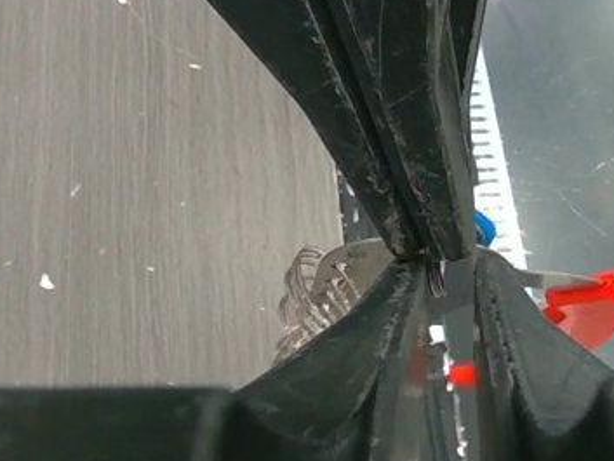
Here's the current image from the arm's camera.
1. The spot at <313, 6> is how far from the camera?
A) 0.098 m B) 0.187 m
A) 0.098 m
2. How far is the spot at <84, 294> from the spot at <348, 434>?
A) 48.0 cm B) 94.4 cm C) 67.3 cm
A) 48.0 cm
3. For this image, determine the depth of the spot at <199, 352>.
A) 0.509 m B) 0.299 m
A) 0.509 m
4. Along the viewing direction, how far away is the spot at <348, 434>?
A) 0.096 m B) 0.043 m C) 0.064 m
C) 0.064 m
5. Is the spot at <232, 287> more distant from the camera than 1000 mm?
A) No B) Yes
A) No
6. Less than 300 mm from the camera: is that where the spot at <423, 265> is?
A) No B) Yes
B) Yes
